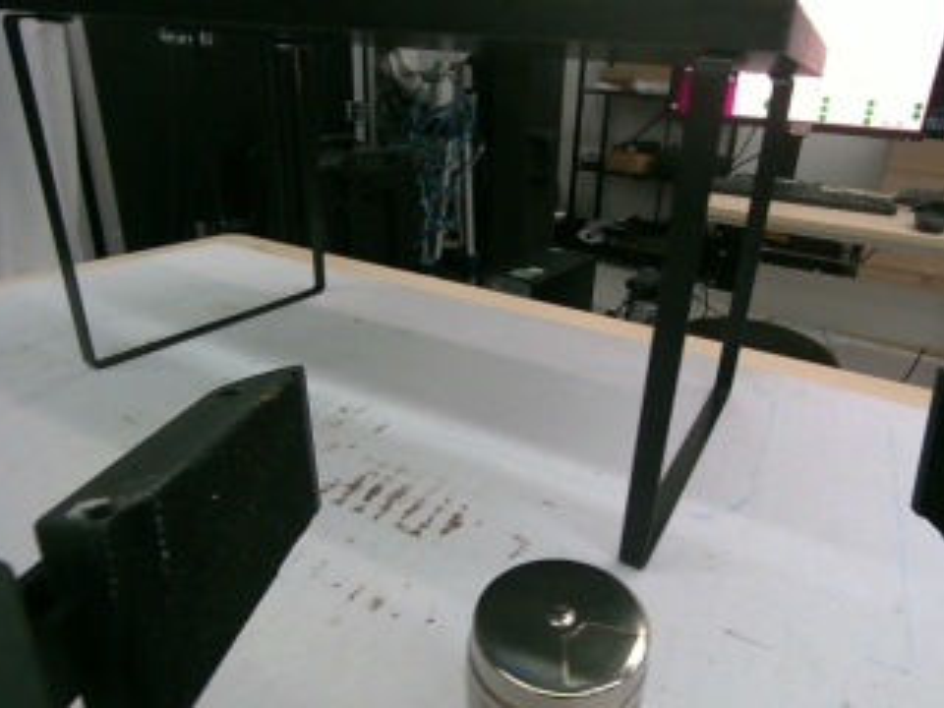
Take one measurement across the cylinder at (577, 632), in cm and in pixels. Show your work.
Real span ≈ 3.9 cm
Edges: (473, 632), (647, 632)
Span in the image = 647 - 473 = 174 px
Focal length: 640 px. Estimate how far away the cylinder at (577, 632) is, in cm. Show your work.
Depth = focal length × real span / span in the image = 640 × 3.9 / 174 = 14.3 cm
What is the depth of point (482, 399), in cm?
40.3
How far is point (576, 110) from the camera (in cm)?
309.0
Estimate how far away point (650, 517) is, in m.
0.26
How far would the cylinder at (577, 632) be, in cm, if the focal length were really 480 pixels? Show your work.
Depth = focal length × real span / span in the image = 480 × 3.9 / 174 = 10.8 cm
